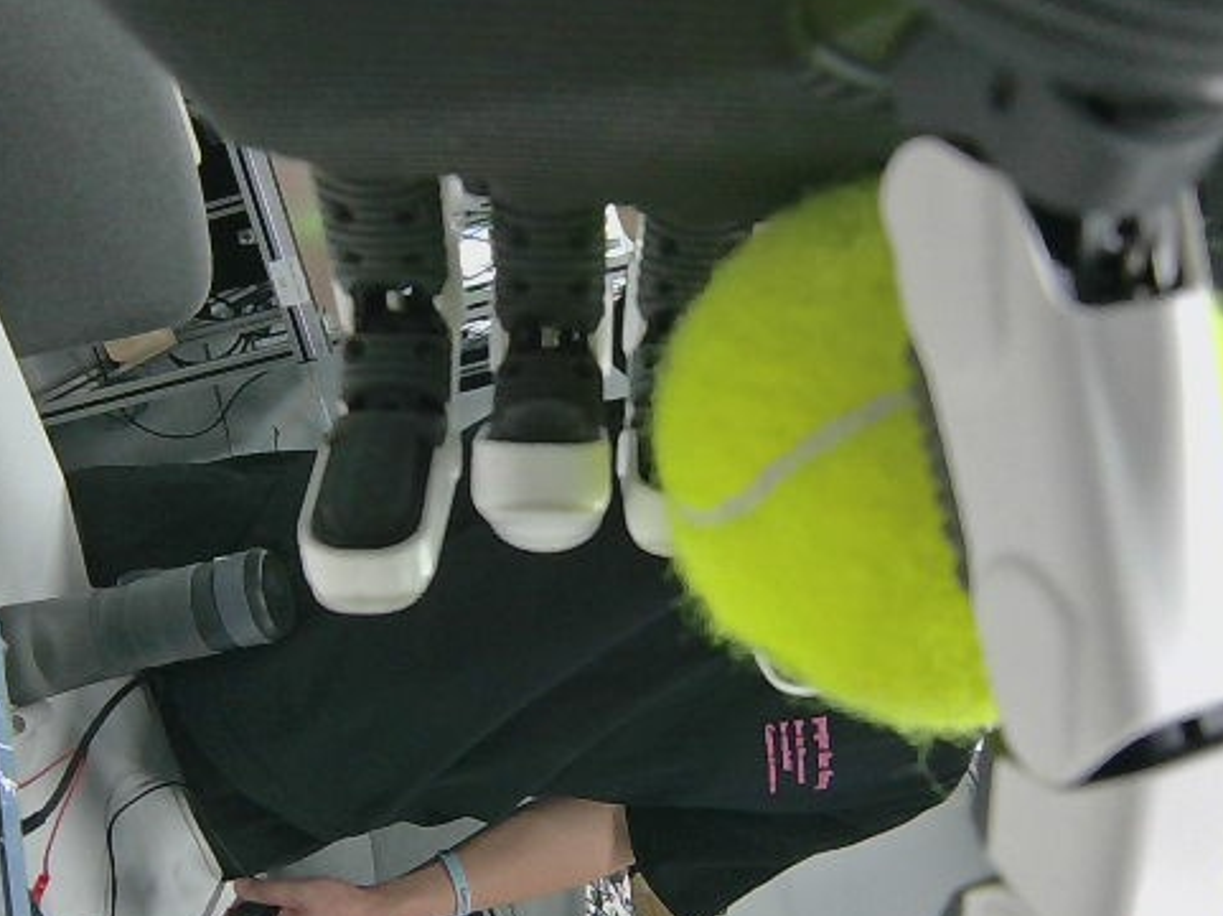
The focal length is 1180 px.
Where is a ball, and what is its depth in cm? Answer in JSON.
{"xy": [814, 530], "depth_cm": 10.8}
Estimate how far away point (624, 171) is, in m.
0.100
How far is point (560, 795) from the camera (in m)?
1.152
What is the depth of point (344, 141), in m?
0.097
